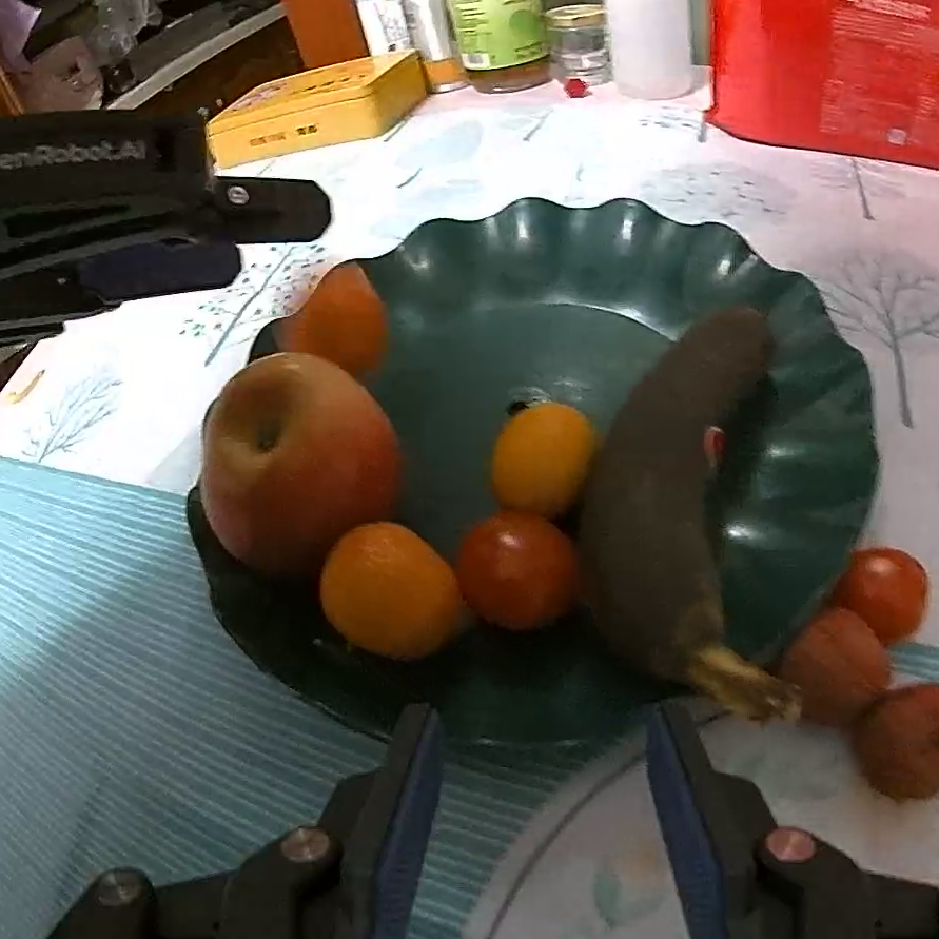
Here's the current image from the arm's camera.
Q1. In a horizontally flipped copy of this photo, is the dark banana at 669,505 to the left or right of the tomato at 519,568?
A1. left

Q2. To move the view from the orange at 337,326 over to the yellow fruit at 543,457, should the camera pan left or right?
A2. right

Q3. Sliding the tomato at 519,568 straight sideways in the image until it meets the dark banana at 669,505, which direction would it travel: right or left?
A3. right

